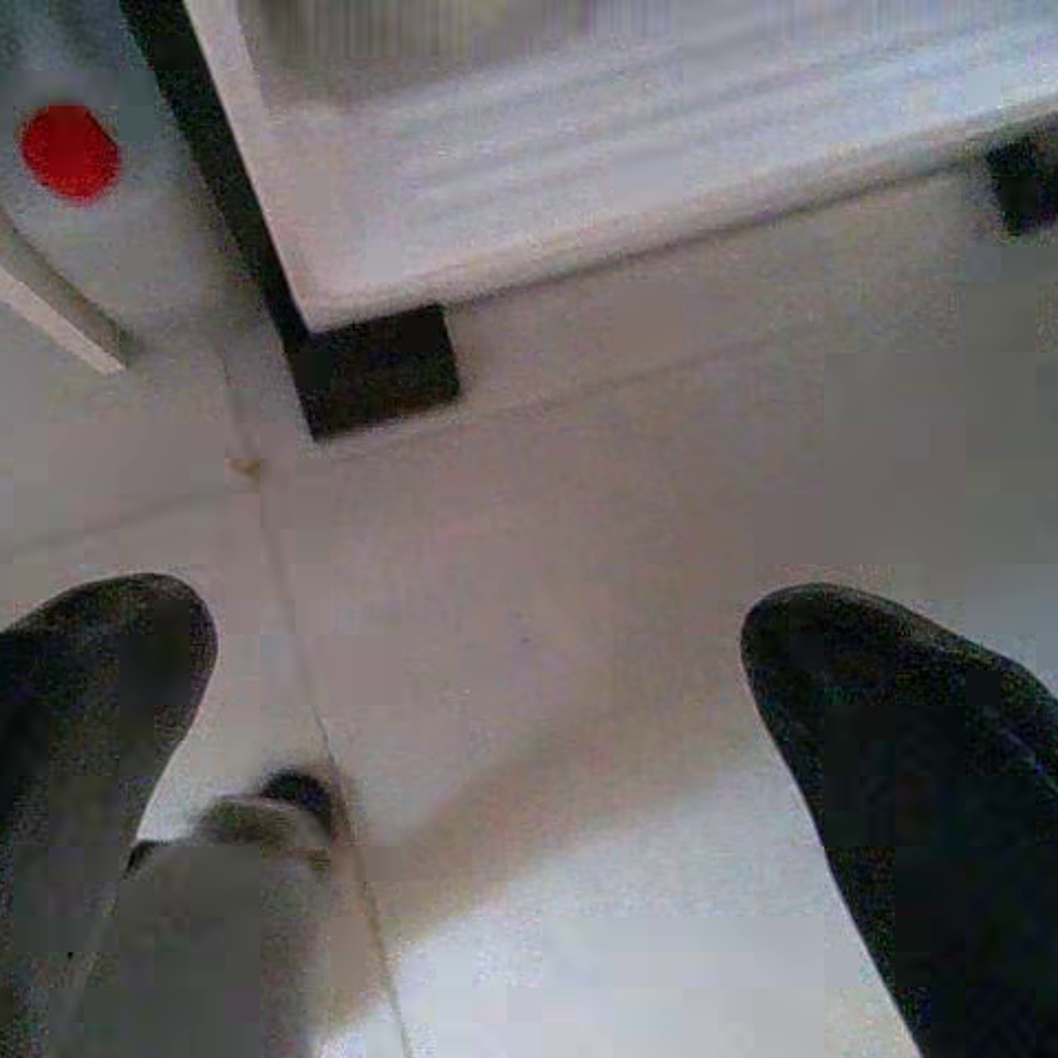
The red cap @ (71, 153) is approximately 41 millimeters in width.
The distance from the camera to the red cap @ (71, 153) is 422 millimeters.
